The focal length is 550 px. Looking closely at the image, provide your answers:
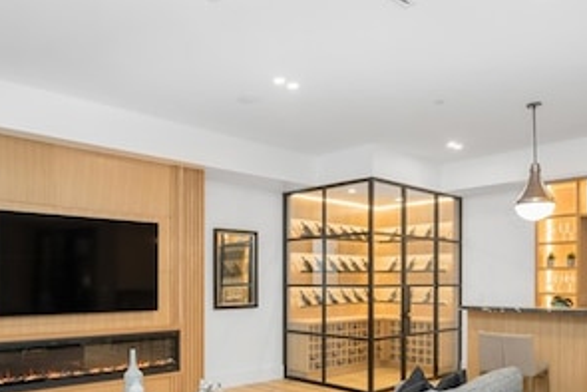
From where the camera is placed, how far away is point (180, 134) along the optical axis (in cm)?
531

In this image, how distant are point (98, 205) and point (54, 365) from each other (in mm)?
1443

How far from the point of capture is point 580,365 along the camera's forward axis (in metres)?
4.15

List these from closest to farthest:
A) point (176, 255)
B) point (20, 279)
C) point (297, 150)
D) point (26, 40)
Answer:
point (26, 40) < point (20, 279) < point (176, 255) < point (297, 150)

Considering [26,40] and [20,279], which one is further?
[20,279]

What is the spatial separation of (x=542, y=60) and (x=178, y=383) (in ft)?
13.3

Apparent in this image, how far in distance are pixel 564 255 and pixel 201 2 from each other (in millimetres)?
5417

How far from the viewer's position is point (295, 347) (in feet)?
22.0

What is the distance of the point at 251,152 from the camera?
6.03 m

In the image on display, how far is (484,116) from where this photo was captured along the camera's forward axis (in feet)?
17.7

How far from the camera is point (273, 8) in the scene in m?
3.30

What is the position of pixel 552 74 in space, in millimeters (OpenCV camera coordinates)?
(1833, -834, 4400)

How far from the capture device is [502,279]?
721 centimetres

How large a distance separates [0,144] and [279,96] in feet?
7.44

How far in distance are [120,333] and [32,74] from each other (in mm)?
2295

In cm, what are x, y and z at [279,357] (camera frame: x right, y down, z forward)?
(-19, 203, 673)

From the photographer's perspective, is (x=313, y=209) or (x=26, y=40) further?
(x=313, y=209)

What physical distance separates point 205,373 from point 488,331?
118 inches

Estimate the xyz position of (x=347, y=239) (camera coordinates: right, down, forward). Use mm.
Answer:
(586, 536, 6473)

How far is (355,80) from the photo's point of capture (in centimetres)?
444

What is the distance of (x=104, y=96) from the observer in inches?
178

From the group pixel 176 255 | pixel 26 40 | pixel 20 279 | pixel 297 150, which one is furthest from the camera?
pixel 297 150

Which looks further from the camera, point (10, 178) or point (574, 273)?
point (574, 273)
